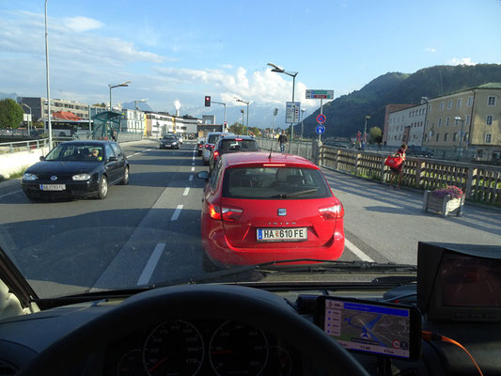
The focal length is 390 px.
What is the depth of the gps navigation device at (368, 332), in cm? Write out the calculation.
Edge pixels: (316, 318), (421, 334)
Actual size ≈ 39.7 cm
Size in the image = √((421 - 316)² + (334 - 318)²) = 106 px
Depth = focal length · actual size / size in the image = 390 · 39.7 / 106 = 146.1 cm
